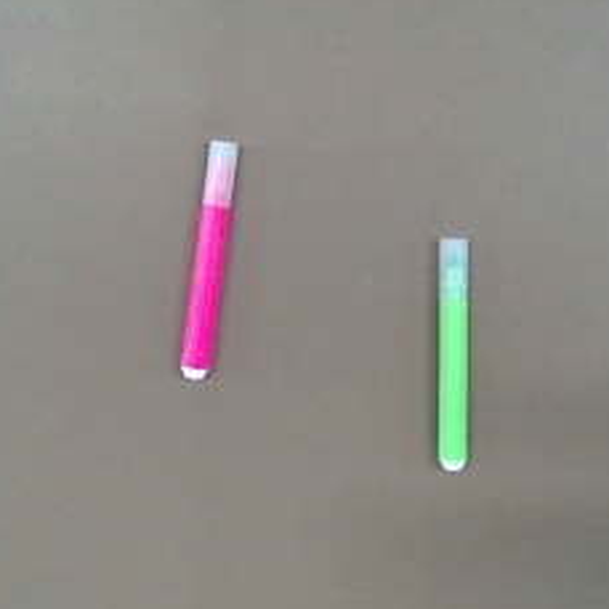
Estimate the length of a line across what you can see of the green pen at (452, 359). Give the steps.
Real size ≈ 13.2 cm
Opposite edges: (452, 238), (452, 469)
Size in the image = 469 - 238 = 231 px
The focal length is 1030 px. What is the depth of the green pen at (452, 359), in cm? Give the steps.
Distance = focal length * real size / size in the image = 1030 * 13.2 / 231 = 58.9 cm
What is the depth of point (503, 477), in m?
0.60
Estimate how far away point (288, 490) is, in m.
0.60
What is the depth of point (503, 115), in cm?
56.9
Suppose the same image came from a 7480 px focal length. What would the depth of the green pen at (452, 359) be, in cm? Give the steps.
Distance = focal length * real size / size in the image = 7480 * 13.2 / 231 = 427.4 cm
